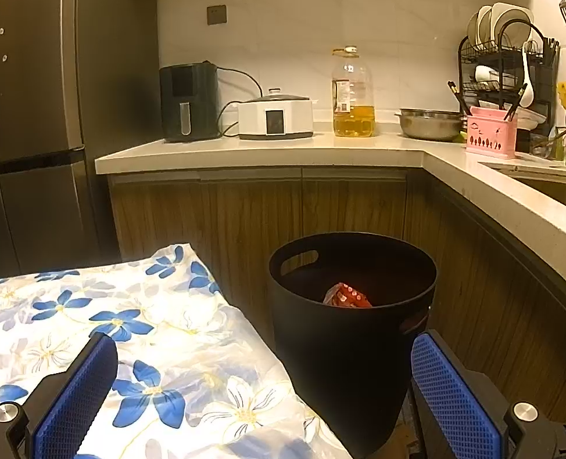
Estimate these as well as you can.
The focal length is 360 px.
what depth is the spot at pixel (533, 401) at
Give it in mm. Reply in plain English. It's roughly 359 mm from the lens.
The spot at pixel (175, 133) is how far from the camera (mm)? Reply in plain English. Roughly 1265 mm.
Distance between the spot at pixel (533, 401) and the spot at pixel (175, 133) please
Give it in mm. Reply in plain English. I'd say 1313 mm.
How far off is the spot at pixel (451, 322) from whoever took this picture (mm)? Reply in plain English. Close to 735 mm.
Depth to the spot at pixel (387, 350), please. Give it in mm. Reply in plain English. Roughly 386 mm from the viewpoint.
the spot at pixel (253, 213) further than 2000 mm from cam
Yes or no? No.
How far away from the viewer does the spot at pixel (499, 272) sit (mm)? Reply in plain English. That's 526 mm.
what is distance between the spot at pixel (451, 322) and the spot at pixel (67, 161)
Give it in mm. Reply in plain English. 1110 mm or so.
